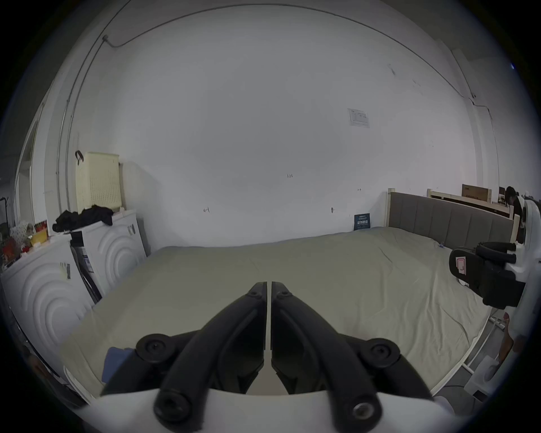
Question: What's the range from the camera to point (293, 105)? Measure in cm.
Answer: 103.3 cm.

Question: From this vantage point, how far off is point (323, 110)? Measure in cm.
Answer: 105.8 cm.

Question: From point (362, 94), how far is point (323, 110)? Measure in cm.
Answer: 51.3 cm.

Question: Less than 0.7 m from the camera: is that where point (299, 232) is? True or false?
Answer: False.

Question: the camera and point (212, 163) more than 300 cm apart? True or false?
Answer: False.

